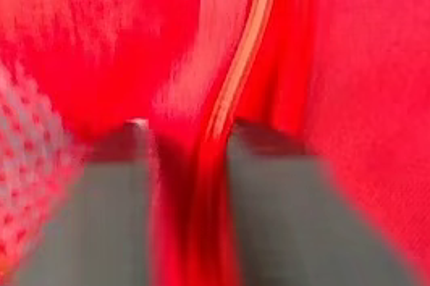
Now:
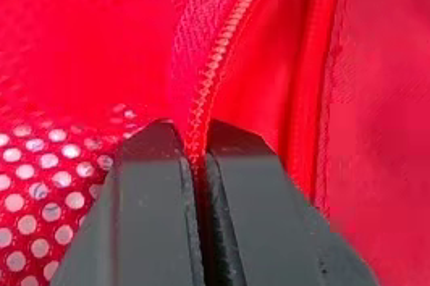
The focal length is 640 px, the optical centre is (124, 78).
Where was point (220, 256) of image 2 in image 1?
on the gripper
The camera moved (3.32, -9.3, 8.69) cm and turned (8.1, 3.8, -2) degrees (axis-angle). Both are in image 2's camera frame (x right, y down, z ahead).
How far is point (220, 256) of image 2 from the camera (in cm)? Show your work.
In image 1: it moves with the camera, so can't triangulate
Depth by eye ≈ 6.5 cm
